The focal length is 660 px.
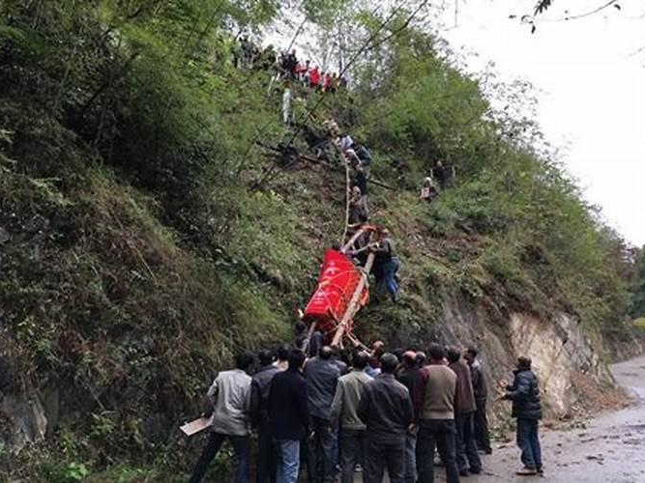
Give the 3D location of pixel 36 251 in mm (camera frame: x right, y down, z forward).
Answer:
(-3195, 113, 7403)

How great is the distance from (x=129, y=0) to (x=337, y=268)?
5134mm

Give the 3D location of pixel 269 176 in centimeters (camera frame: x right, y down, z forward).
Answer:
(-111, -137, 1386)

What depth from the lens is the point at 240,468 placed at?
23.7 ft

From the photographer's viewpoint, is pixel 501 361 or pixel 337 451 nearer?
pixel 337 451

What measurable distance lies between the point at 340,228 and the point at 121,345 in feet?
27.6

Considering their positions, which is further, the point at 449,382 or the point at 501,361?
the point at 501,361

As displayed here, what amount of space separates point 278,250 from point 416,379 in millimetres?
4914

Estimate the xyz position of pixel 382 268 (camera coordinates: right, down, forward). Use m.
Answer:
(1.12, 0.50, 12.35)

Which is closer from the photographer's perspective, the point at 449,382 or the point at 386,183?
the point at 449,382

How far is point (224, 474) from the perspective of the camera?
25.8 feet

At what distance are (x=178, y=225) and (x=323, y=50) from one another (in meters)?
14.6

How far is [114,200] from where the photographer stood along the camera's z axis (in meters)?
8.62

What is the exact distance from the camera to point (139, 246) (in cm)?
853

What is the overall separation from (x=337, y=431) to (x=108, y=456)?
2.62 metres

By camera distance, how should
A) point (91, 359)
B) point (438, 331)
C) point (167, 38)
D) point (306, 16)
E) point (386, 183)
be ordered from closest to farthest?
1. point (91, 359)
2. point (167, 38)
3. point (438, 331)
4. point (306, 16)
5. point (386, 183)

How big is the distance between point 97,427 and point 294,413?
212 centimetres

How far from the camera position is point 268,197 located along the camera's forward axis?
1388cm

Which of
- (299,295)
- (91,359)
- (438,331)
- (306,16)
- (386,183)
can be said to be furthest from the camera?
(386,183)

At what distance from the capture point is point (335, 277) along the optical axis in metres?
10.8

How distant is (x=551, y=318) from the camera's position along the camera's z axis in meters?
18.9

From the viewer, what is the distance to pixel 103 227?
324 inches

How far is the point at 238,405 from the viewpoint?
7.18 meters
